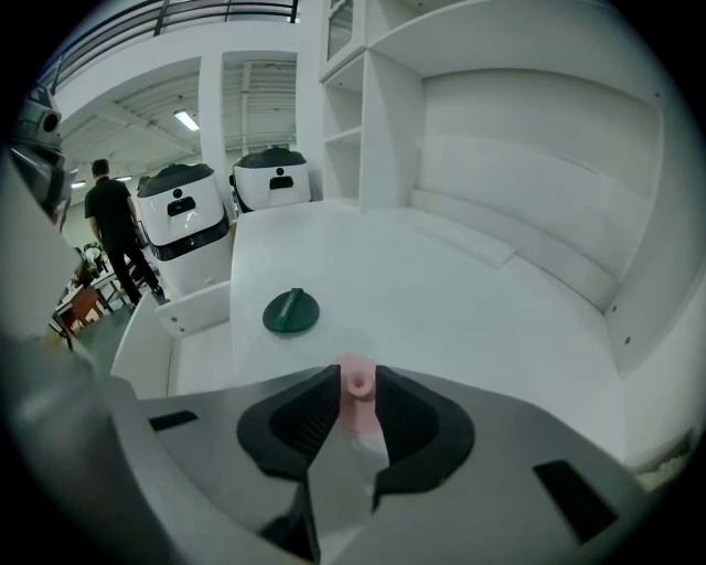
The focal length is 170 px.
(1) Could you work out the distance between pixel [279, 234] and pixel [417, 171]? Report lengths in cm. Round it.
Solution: Roughly 53 cm
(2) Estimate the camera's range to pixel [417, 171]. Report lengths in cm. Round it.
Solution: Roughly 52 cm
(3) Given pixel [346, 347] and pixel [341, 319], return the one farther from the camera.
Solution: Pixel [341, 319]
